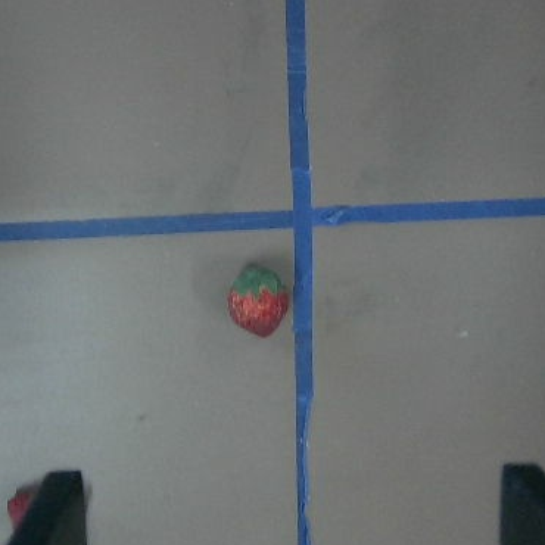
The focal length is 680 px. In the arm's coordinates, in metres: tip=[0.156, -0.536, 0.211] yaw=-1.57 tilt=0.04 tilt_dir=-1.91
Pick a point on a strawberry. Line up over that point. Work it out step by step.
Strawberry: at (258, 299)
Spot straight below the gripper: (249, 308)
Offset right in the picture: about 0.004 m
Offset up in the picture: about 0.005 m
Picture right, in the arm's axes = (cos(yaw), sin(yaw)) = (cos(-1.57), sin(-1.57)) = (0.001, -1.000)
Picture up, in the arm's axes = (-sin(yaw), cos(yaw)) = (1.000, 0.001)
Move = offset right * picture right + offset up * picture up = 0.004 * (0.001, -1.000) + 0.005 * (1.000, 0.001) = (0.005, -0.004) m
Goal = tip + move = (0.156, -0.536) + (0.005, -0.004) = (0.161, -0.540) m
Length of the move = sqrt(0.005^2 + (-0.004)^2) = 0.006 m
Already lined up (within 0.02 m)? 0.006 < 0.02, so yes
